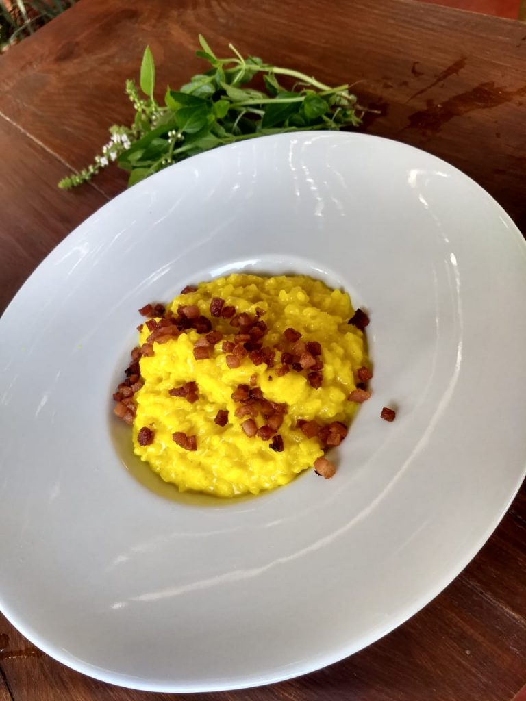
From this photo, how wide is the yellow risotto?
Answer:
Close to 12.8 cm.
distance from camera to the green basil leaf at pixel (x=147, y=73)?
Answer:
Its depth is about 49.0 cm.
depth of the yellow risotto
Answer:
41.5 cm, roughly.
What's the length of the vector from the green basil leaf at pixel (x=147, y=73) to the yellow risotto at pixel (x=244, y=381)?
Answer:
I get 19.8 cm.
